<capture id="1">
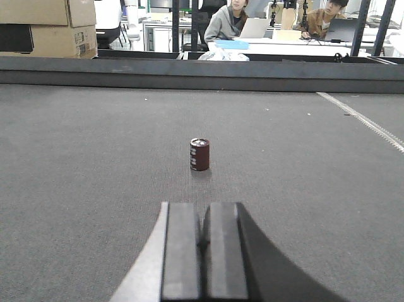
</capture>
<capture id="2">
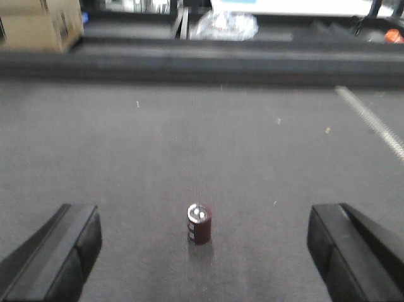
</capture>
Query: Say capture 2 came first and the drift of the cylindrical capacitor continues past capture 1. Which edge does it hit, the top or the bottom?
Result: The top
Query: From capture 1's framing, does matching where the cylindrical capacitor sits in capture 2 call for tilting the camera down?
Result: No
